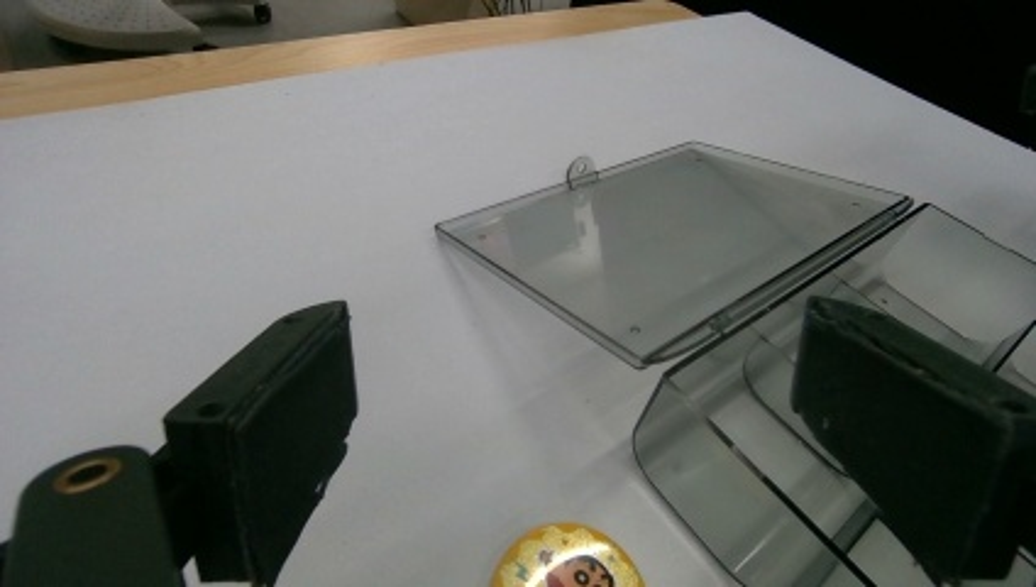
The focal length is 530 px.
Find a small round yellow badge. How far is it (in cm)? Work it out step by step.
Pixel: (563, 556)
Endpoints: (507, 555), (624, 555)
Apparent size = 624 − 507 = 117 px
Actual size ≈ 3.4 cm
Distance from the camera = focal length × actual size ÷ apparent size = 530 × 3.4 ÷ 117 = 15.4 cm
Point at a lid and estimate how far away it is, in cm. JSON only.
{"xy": [656, 250], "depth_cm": 25.6}
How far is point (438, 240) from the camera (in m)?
0.239
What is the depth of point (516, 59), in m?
0.381
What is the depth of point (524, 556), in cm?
14.7
